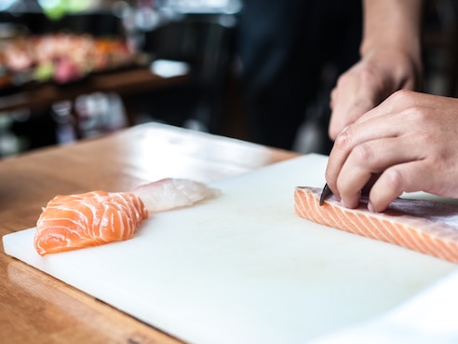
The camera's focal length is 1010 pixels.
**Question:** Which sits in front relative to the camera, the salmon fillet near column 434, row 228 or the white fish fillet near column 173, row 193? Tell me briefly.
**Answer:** The salmon fillet is closest.

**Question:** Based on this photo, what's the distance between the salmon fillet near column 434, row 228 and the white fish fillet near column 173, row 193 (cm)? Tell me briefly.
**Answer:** Around 22.2 centimetres.

